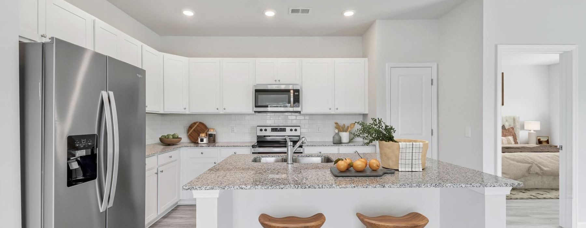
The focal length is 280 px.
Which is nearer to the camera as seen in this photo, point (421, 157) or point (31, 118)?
point (31, 118)

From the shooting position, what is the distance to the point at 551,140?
20.8 feet

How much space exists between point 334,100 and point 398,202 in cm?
243

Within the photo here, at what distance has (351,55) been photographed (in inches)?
179

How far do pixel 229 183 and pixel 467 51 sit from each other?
3.03 m

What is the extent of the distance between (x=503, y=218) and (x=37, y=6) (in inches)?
123

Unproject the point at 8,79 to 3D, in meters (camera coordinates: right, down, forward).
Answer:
(-1.38, -0.17, 1.36)

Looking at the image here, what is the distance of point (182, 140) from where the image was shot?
14.6ft

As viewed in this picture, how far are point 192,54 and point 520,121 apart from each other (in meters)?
7.22

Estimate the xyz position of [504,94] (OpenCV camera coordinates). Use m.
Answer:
(4.90, -0.46, 6.48)

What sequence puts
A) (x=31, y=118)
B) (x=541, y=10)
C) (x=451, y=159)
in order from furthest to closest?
(x=451, y=159) > (x=541, y=10) > (x=31, y=118)

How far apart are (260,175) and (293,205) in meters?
0.38

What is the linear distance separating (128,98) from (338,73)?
9.52ft

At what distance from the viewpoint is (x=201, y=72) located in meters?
4.16

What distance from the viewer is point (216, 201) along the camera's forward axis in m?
1.47

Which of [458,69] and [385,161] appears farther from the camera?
[458,69]

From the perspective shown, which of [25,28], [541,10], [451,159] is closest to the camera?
[25,28]

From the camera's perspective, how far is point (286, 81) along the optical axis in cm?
419

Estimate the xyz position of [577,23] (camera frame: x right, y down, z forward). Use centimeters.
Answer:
(300, -95, 296)

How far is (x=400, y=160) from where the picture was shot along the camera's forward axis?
1.80 m

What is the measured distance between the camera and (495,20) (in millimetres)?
2934

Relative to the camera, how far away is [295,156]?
2.46m

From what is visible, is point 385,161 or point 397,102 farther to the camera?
point 397,102
